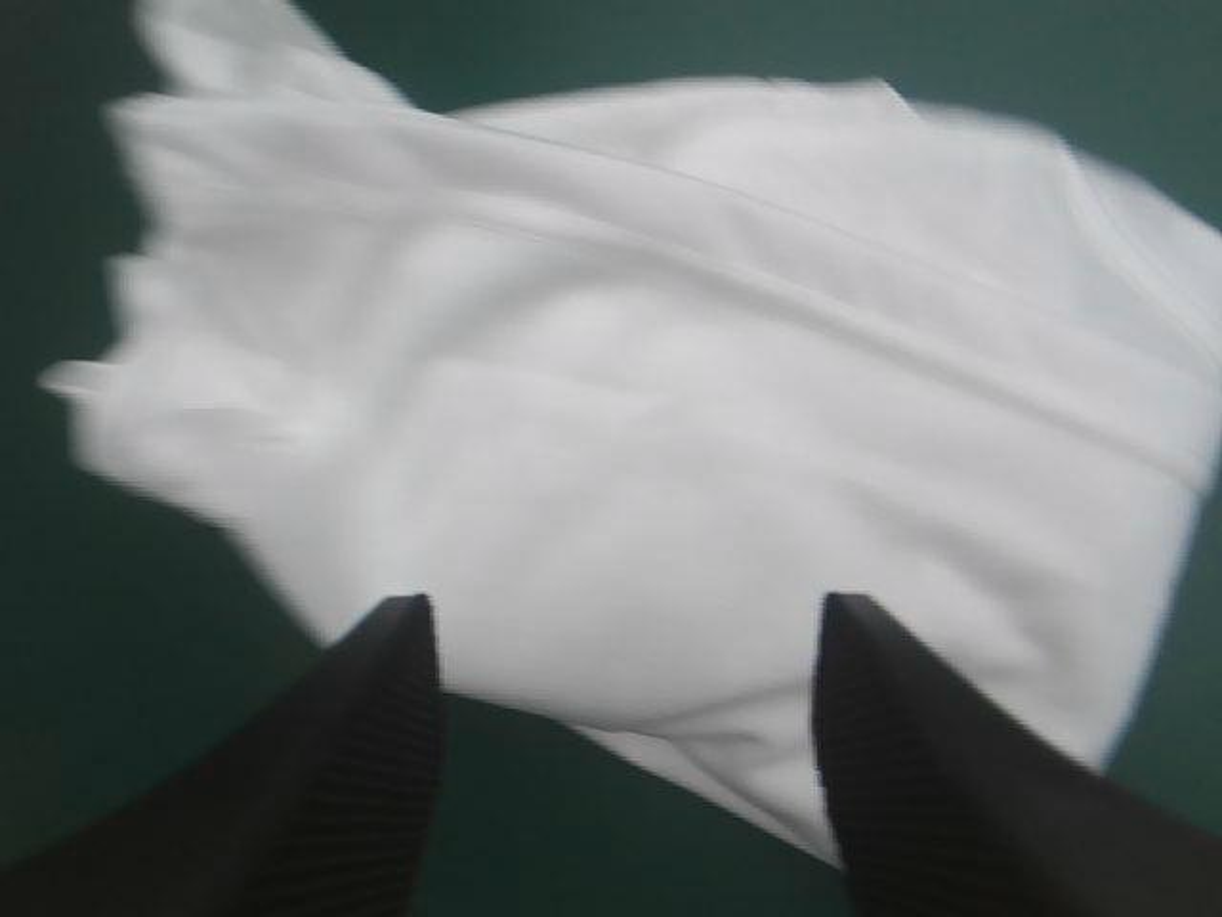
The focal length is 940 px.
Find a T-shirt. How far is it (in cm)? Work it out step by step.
Position in the image: (648, 381)
Endpoints: (115, 265), (1179, 565)
Apparent span = √((1179 - 115)² + (565 - 265)²) = 1105 px
Real span ≈ 33.4 cm
Distance from the camera = focal length · real span / apparent span = 940 · 33.4 / 1105 = 28.4 cm
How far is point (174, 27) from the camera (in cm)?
30.3
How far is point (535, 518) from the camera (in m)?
0.280
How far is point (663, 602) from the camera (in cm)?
27.0
